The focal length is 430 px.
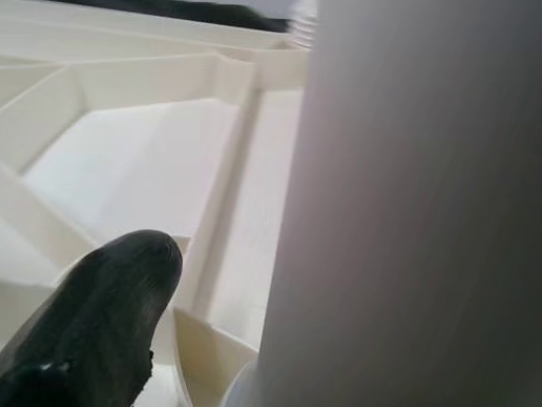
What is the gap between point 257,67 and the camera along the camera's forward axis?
266 mm

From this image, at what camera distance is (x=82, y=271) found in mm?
70

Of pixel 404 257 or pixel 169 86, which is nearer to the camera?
pixel 404 257

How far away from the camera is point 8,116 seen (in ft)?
0.663

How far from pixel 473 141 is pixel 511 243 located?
0.47 inches

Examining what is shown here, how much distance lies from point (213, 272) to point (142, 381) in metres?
0.069

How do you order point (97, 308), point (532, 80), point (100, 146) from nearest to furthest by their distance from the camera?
point (532, 80) < point (97, 308) < point (100, 146)

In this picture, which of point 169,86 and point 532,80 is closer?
point 532,80

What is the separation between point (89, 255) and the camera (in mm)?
79

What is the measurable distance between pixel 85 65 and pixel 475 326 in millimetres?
256

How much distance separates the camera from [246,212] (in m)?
0.172

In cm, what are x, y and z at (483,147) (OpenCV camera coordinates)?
(2.2, -0.6, 4.3)

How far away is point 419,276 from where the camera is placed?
0.166 ft

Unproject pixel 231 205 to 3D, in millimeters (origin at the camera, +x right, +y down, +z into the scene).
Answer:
(-16, 1, 176)

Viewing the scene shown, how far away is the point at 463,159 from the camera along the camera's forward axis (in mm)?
44

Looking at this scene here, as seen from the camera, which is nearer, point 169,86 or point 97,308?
point 97,308

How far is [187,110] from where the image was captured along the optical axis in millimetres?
254

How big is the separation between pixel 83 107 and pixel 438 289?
0.238 m

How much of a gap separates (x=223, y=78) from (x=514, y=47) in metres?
0.243

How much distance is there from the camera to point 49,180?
182 millimetres

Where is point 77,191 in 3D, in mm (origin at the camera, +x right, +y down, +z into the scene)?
(-81, -5, 176)

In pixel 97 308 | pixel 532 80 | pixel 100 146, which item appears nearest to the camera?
pixel 532 80
